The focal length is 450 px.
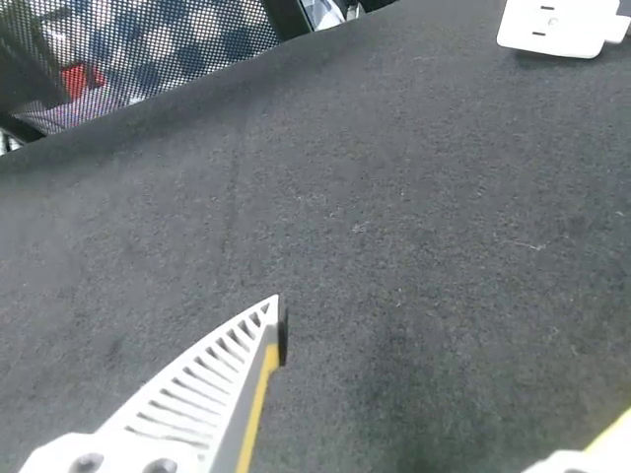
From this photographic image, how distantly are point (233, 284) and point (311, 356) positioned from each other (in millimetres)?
57

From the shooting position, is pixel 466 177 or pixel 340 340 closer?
pixel 340 340

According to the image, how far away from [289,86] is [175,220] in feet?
0.423

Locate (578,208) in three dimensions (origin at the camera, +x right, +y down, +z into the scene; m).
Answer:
(0.103, -0.009, 0.170)

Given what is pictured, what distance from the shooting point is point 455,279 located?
16.8cm

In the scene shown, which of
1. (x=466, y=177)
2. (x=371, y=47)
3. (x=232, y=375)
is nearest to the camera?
(x=232, y=375)

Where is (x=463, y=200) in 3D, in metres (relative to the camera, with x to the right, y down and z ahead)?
(0.068, -0.014, 0.192)

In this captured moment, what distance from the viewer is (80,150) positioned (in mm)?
362

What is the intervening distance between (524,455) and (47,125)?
0.511m

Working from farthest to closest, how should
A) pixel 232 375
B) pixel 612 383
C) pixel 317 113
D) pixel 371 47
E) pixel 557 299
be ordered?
pixel 371 47, pixel 317 113, pixel 557 299, pixel 612 383, pixel 232 375

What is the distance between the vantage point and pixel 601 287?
14.7 centimetres

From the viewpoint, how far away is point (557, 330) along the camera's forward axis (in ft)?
0.469

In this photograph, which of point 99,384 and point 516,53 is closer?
point 99,384

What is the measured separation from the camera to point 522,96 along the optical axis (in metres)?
0.224

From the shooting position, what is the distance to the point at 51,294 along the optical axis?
24.8cm

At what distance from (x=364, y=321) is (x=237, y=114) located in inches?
7.78

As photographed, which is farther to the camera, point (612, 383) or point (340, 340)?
point (340, 340)

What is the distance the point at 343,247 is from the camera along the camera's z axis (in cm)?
19.7

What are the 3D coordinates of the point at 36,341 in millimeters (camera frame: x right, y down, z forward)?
(-134, 55, 225)

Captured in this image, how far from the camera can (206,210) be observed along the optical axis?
0.820 ft

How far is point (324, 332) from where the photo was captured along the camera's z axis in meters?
0.171

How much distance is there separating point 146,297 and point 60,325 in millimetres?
49

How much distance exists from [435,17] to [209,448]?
31.4cm
